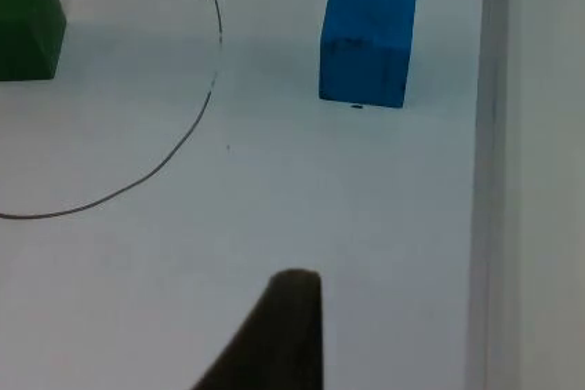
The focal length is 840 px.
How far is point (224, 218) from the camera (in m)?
0.431
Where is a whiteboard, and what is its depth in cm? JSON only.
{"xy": [333, 230], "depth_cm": 42.7}
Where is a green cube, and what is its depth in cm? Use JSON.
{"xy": [4, 19], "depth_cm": 45.1}
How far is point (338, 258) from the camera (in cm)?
41.6
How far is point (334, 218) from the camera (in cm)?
43.1
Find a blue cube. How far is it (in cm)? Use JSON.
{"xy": [367, 43], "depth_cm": 44.5}
